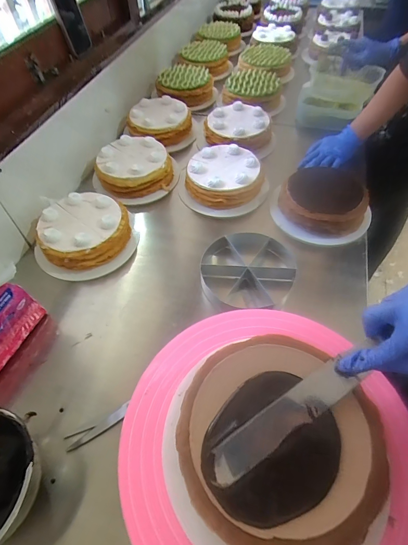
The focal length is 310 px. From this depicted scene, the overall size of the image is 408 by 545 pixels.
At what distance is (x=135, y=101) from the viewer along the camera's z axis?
884mm

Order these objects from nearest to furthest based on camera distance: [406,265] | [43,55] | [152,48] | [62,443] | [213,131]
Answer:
[62,443]
[43,55]
[213,131]
[152,48]
[406,265]

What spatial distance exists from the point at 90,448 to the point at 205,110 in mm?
935

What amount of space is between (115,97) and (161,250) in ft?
1.538

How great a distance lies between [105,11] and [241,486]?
1047 millimetres

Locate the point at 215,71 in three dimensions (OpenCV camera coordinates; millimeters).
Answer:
(39, -697, 1080)

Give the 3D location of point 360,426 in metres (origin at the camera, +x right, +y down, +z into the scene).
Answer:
(0.134, 0.132, 0.266)

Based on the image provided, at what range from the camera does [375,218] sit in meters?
1.037

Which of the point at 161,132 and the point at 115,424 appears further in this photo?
the point at 161,132

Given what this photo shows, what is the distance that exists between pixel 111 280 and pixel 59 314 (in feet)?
0.366

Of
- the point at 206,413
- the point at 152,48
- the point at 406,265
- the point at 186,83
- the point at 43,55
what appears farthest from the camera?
the point at 406,265

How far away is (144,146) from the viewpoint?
76.7 cm

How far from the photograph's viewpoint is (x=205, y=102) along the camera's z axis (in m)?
1.001

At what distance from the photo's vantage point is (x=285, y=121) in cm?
95.2

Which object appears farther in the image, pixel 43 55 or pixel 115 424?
pixel 43 55

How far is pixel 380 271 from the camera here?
1.497 metres

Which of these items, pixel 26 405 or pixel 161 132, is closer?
pixel 26 405

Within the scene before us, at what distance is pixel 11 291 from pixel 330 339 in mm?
472

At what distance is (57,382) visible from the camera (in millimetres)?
495

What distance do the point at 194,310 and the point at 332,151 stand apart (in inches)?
21.99

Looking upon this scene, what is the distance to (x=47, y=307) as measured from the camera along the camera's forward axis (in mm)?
576

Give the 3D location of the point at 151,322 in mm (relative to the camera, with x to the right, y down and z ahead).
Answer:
(-92, 87, 545)

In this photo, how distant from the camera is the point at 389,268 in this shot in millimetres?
1495
